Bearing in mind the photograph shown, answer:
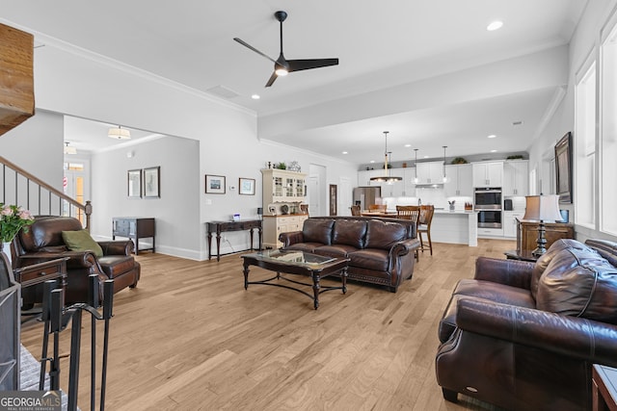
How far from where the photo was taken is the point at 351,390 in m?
1.79

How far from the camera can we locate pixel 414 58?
13.6 ft

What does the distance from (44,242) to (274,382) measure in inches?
123

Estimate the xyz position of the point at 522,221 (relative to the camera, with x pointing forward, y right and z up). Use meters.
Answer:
(3.71, 2.73, -0.21)

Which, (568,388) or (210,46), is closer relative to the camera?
(568,388)

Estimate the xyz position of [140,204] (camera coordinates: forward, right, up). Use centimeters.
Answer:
(707, -410, 2)

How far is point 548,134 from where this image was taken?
17.5 ft

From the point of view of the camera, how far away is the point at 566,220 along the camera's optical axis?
3586 millimetres

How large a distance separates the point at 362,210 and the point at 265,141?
5.33 m

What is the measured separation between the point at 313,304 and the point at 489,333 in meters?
1.94

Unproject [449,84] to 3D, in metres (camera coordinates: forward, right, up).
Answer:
(4.48, 2.18, 1.87)

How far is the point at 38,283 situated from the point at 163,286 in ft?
4.65

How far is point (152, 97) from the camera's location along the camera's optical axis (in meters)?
4.79

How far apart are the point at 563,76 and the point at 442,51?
154 cm

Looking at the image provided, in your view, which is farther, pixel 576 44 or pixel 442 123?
pixel 442 123

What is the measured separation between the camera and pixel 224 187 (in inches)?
239

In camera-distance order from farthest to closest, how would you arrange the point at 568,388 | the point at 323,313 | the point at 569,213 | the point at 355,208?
the point at 355,208 > the point at 569,213 > the point at 323,313 > the point at 568,388

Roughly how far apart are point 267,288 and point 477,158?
8635 millimetres

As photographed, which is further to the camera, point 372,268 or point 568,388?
point 372,268

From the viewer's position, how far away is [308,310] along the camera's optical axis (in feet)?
9.94

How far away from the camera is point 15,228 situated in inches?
81.8

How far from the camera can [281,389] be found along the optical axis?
1792 mm

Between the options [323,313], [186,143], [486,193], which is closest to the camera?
[323,313]
